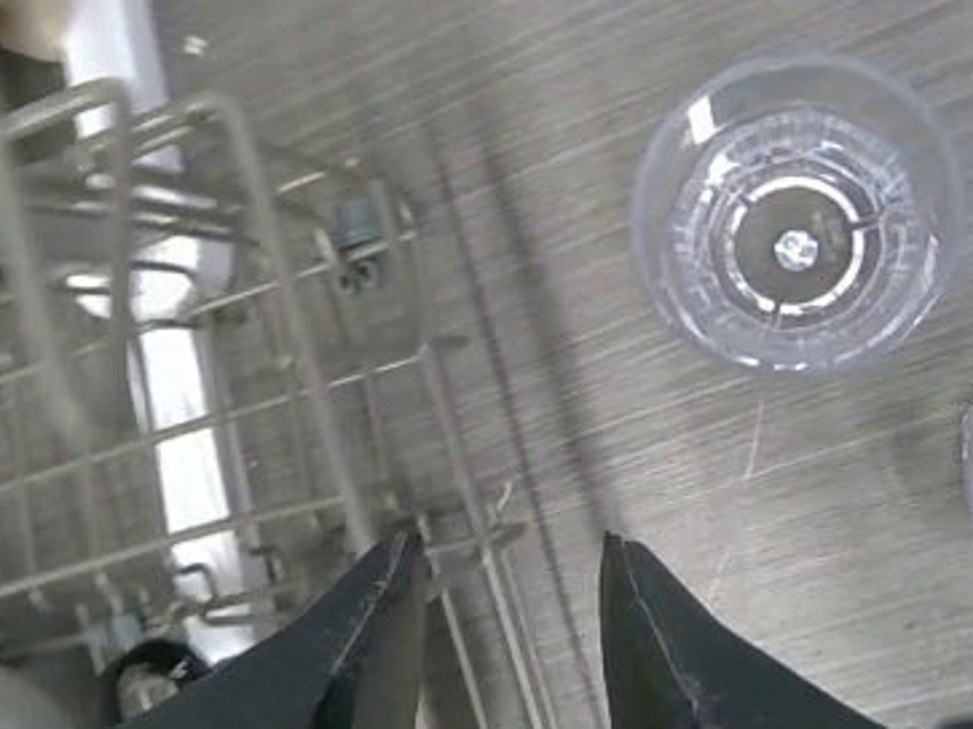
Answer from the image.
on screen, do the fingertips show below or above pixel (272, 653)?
above
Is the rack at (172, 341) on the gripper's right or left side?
left
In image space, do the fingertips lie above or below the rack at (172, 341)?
below
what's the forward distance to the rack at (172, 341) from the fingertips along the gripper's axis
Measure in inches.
7.7
